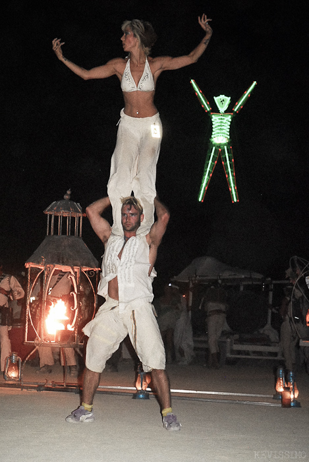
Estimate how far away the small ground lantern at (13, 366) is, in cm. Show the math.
Opposite edges: (13, 352), (12, 381)
Actual size ≈ 33.9 cm
Apparent size = √((13 - 12)² + (381 - 352)²) = 29 px
Focal length ≈ 590 px
Depth = focal length × actual size / apparent size = 590 × 33.9 / 29 = 689.7 cm
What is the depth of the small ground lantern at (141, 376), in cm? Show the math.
Opposite edges: (140, 364), (134, 399)
Actual size ≈ 38.3 cm
Apparent size = √((140 - 134)² + (399 - 364)²) = 36 px
Depth = focal length × actual size / apparent size = 590 × 38.3 / 36 = 627.7 cm
